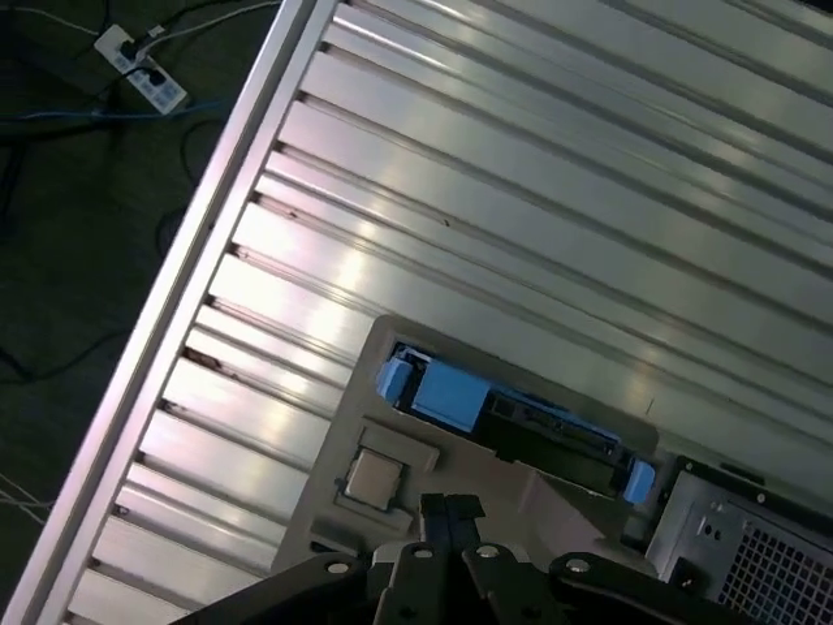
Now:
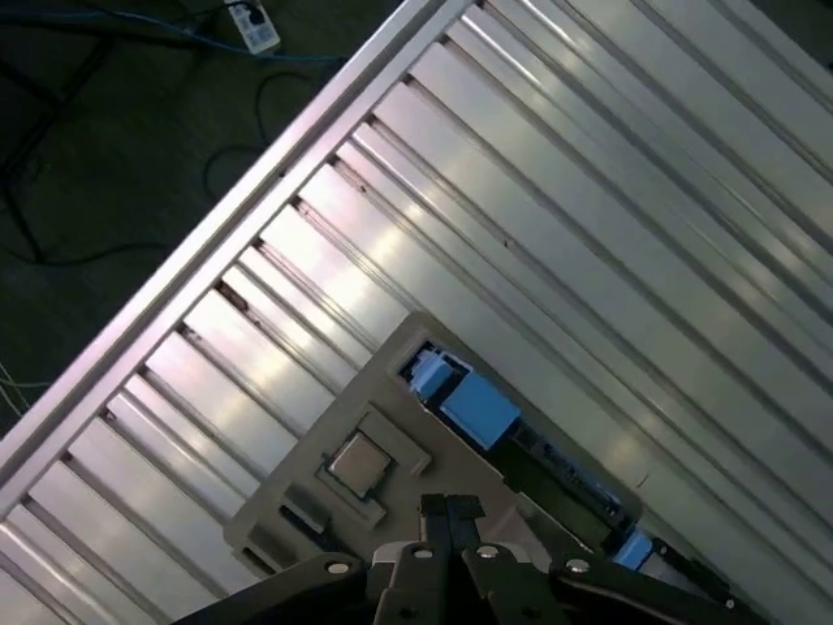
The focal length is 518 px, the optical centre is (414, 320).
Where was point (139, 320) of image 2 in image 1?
[121, 410]
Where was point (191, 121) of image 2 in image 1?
[128, 198]
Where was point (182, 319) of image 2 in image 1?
[161, 395]
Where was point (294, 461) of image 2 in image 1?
[311, 496]
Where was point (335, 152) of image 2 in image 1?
[254, 189]
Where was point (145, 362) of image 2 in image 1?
[139, 448]
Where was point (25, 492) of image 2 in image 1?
[65, 609]
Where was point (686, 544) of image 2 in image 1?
[712, 454]
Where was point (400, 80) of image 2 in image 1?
[294, 99]
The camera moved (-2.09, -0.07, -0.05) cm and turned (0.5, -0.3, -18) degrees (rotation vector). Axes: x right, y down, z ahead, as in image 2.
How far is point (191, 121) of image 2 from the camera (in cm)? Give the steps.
Match in image 1: (128, 198)
Lens distortion: small
Corrected for the turn = (128, 198) rotated by (-0.5, 0.3, 18) degrees = (183, 122)
Shift in x = 183 − 191 = -8 px, too small to triangulate
Depth by eye ≈ 118.6 cm
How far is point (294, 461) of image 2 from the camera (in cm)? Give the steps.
Match in image 1: (311, 496)
Lens distortion: small
Corrected for the turn = (311, 496) rotated by (-0.5, 0.3, 18) degrees = (263, 461)
Shift in x = 263 − 294 = -31 px
Pixels from centre = 263 − 414 = -151 px
Depth = (focal length × move right − pixels from centre × move ahead) / shift = (518 × (-2.09) − (-151) × (-0.05)) / (-31) = (-1082.62 − 7.55) / (-31) = -1090.17 / (-31) = 35.2 cm
